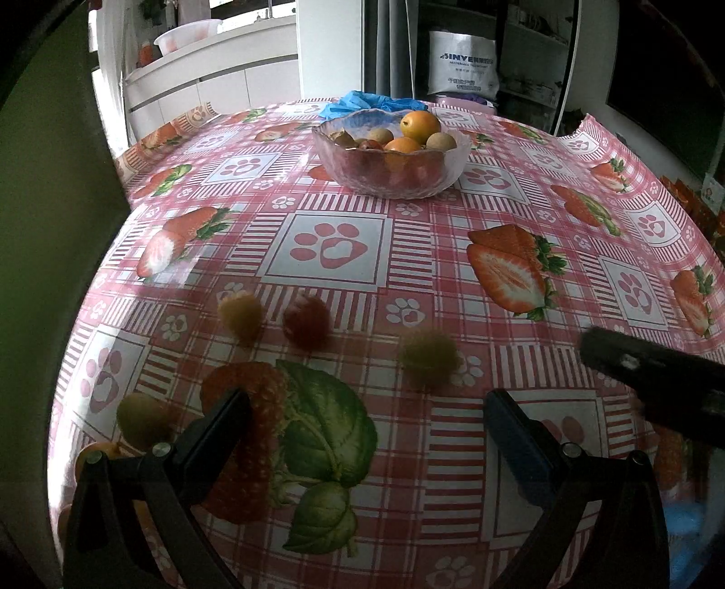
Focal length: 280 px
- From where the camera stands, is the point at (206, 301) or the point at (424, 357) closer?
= point at (424, 357)
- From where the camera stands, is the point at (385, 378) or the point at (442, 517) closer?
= point at (442, 517)
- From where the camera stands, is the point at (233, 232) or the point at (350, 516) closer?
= point at (350, 516)
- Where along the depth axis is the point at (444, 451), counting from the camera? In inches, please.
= 4.0
